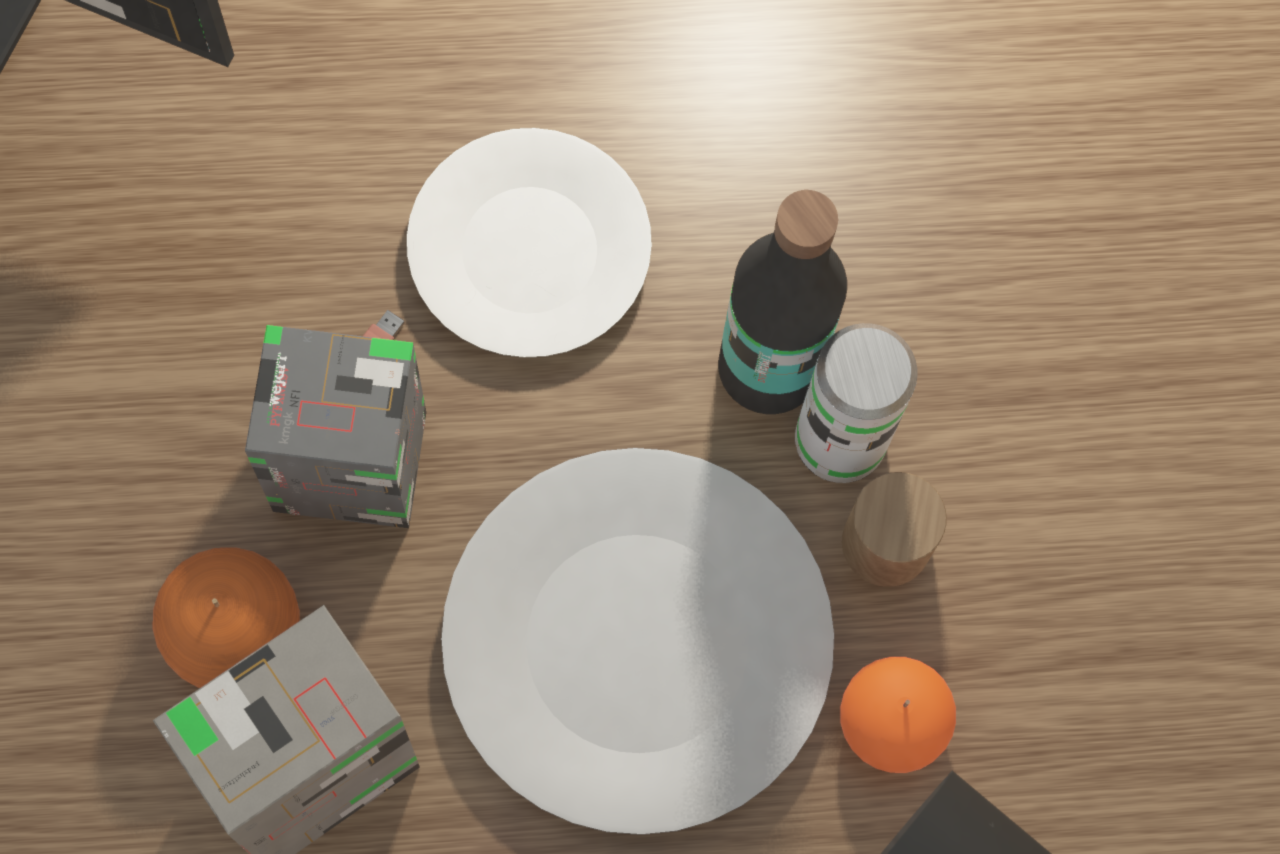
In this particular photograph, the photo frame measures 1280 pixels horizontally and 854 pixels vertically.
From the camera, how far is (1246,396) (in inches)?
55.18

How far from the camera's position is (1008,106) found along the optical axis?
4.758 ft

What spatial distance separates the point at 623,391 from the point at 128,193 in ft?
1.035

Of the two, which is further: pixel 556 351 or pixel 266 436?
pixel 556 351

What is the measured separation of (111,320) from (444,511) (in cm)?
22.6

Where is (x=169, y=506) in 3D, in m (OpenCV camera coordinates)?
(-0.267, 0.045, 1.364)

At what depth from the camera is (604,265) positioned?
140.6 centimetres

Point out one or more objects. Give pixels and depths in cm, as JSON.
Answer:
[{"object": "can", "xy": [855, 402], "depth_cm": 125.3}]

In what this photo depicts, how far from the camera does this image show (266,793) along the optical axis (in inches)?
45.45

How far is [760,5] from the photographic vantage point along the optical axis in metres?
1.465

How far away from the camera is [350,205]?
4.657 ft

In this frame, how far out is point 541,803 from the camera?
4.269ft

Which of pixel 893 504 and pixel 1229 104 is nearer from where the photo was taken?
pixel 893 504

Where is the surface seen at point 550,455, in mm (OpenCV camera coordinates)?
(-51, 16, 1379)

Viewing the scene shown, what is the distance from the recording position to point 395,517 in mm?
1343

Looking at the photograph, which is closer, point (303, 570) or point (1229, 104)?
point (303, 570)

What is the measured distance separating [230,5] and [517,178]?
0.685 feet

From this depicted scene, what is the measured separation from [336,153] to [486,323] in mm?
144
